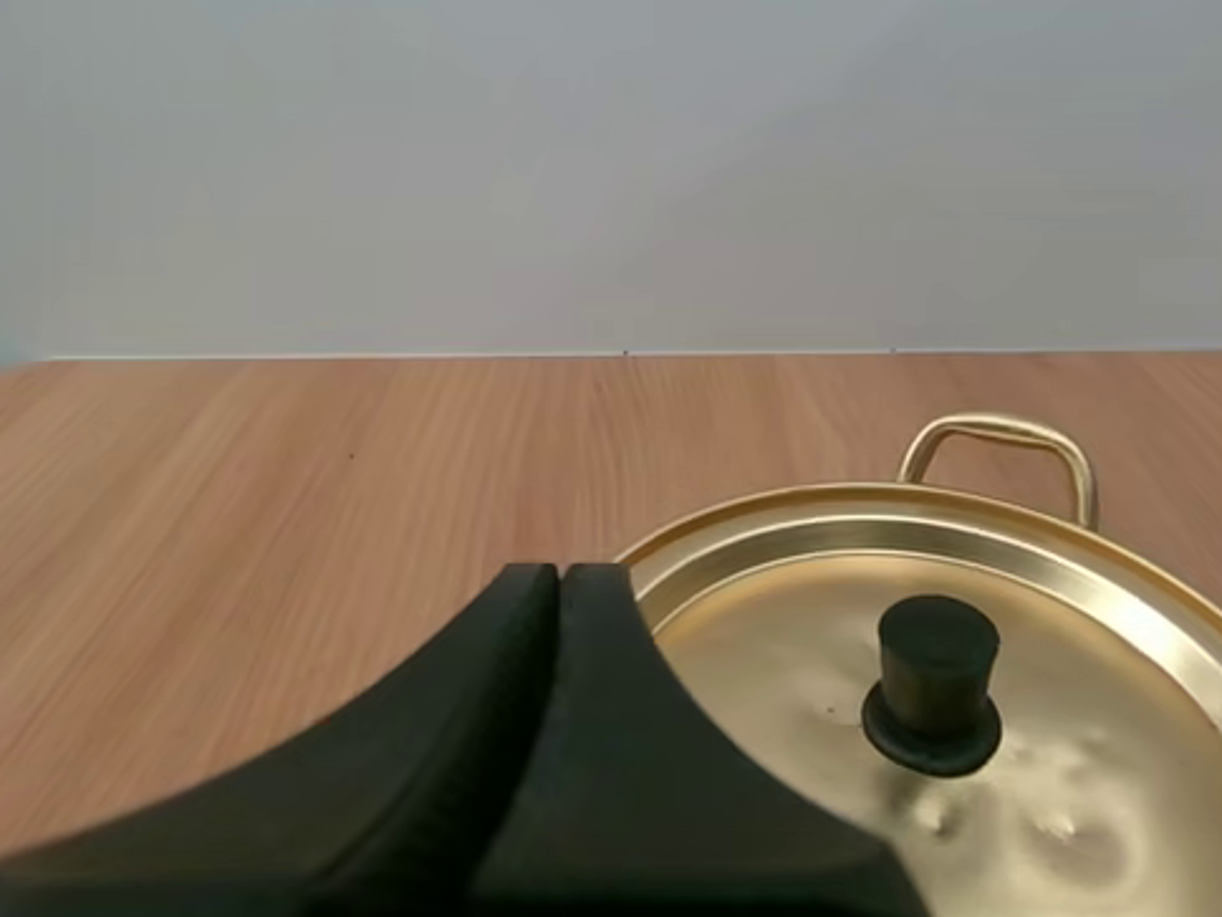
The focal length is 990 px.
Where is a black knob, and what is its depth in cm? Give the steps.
Pixel: (932, 721)
Endpoints: (932, 597), (932, 774)
Size in pixels = 774 - 597 = 177 px
Real size ≈ 3.4 cm
Depth = focal length * real size / size in pixels = 990 * 3.4 / 177 = 19.0 cm
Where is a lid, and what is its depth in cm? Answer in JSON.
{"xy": [1099, 779], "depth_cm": 19.3}
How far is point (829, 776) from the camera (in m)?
0.190
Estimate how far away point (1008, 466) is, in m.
0.417
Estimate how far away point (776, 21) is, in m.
0.431
